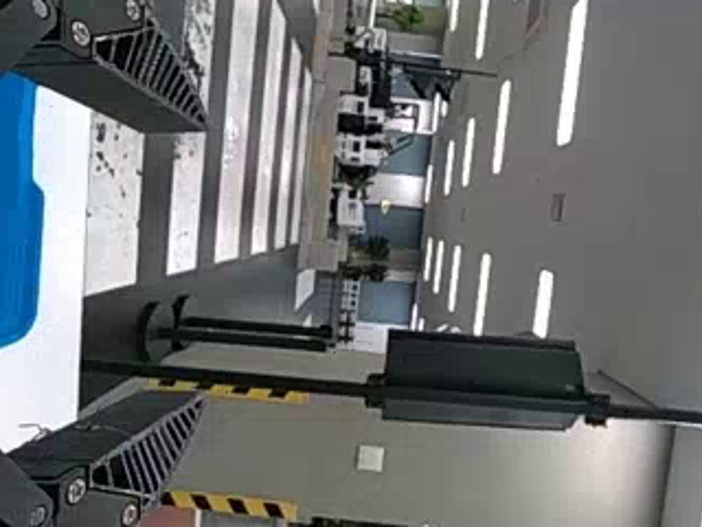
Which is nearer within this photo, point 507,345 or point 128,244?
point 507,345

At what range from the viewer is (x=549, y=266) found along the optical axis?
427.0 centimetres

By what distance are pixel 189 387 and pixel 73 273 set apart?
201.2 centimetres

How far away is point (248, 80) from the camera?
11.800 feet

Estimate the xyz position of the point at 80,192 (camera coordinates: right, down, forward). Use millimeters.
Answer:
(-306, -81, 551)

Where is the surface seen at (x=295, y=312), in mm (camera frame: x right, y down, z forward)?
(-791, 705, 6870)

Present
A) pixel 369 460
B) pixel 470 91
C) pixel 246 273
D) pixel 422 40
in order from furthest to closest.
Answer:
1. pixel 422 40
2. pixel 470 91
3. pixel 246 273
4. pixel 369 460

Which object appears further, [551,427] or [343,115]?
[343,115]

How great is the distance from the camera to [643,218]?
281.5cm

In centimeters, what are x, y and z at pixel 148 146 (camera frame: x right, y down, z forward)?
(-92.3, -53.8, 221.2)

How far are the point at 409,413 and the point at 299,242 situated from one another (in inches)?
203.95

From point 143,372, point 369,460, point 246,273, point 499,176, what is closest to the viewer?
point 143,372

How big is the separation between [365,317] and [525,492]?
32.517 ft

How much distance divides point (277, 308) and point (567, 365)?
4.296 m

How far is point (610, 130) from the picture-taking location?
3346 mm

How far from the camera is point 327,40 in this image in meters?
6.453

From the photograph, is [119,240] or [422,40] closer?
[119,240]

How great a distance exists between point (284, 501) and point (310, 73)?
5.227 meters

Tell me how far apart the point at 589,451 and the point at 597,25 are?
3349mm

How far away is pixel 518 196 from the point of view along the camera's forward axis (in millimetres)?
5385

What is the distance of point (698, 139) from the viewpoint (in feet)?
7.759

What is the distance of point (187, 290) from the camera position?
2859 mm

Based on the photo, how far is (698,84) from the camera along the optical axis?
95.04 inches
